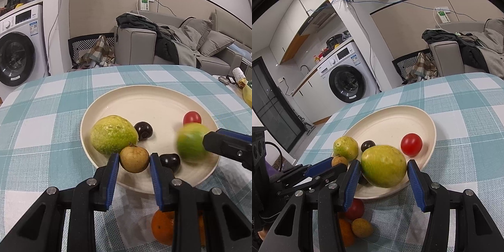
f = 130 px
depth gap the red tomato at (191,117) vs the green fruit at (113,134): 1.8 inches.
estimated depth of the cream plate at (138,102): 9.4 inches.
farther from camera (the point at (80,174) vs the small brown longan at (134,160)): The point at (80,174).
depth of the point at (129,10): 43.1 inches.
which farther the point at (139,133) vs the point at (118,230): The point at (139,133).
